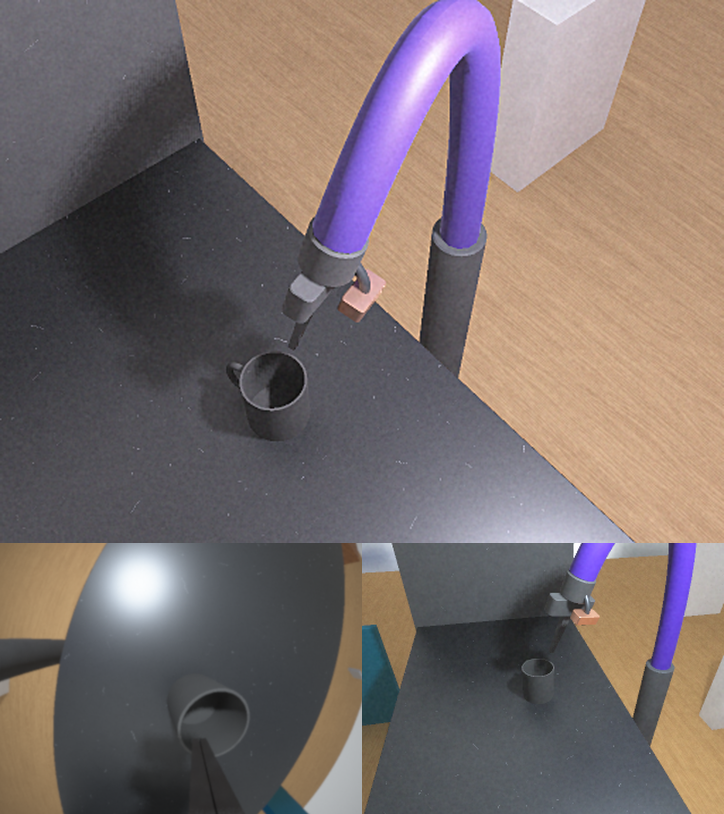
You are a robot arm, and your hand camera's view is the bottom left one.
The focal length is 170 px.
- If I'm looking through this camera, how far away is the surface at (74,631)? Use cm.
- around 21.5cm
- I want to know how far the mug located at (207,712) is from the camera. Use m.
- around 0.280m
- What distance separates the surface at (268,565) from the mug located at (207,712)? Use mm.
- around 323mm
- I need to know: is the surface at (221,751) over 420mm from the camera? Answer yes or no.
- no
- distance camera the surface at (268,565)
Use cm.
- around 25.3cm
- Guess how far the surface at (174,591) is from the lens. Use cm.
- around 23.5cm
